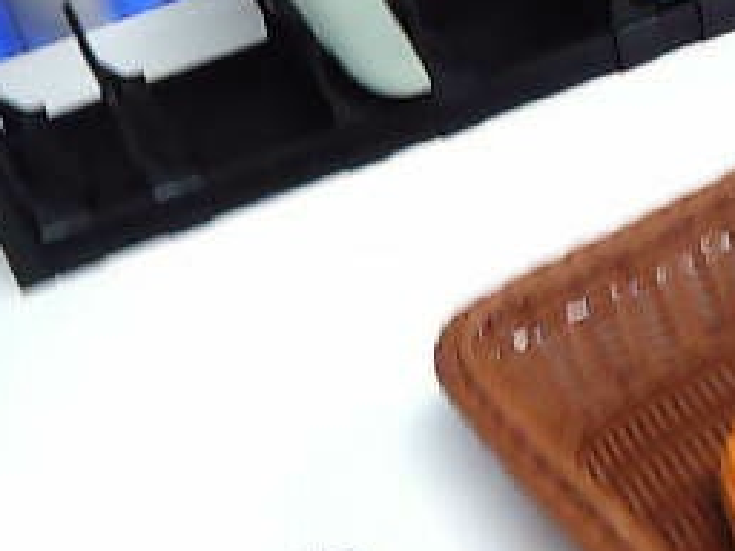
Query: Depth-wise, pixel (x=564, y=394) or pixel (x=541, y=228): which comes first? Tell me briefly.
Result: Pixel (x=564, y=394), by the look of it.
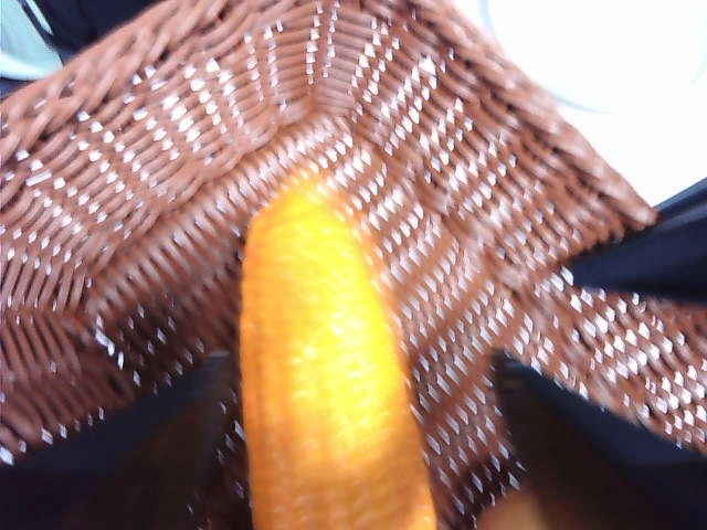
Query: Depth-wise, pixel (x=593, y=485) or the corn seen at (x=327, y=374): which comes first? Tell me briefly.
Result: Pixel (x=593, y=485), by the look of it.
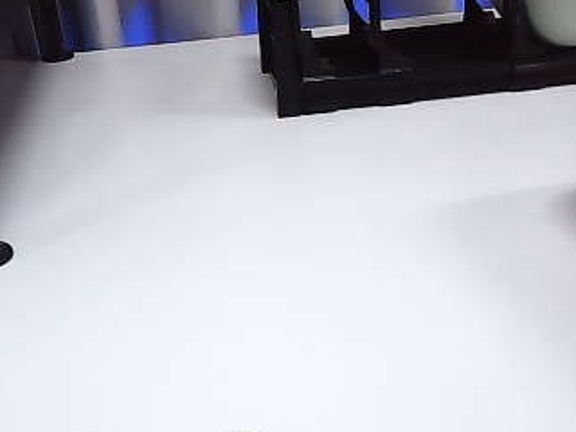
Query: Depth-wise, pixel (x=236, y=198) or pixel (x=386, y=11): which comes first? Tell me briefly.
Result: Pixel (x=236, y=198), by the look of it.
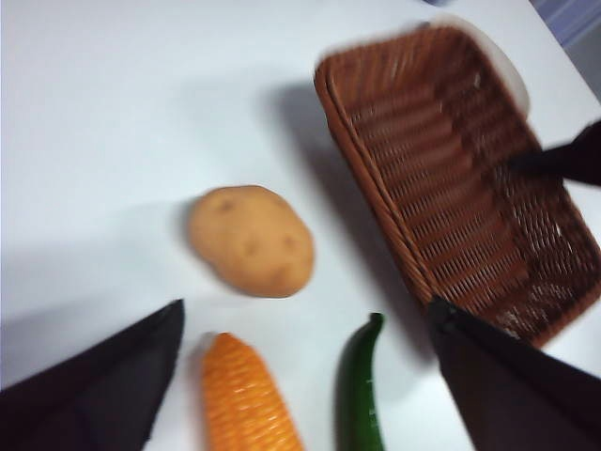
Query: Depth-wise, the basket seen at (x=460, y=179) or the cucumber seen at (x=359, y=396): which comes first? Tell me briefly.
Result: The cucumber, by the look of it.
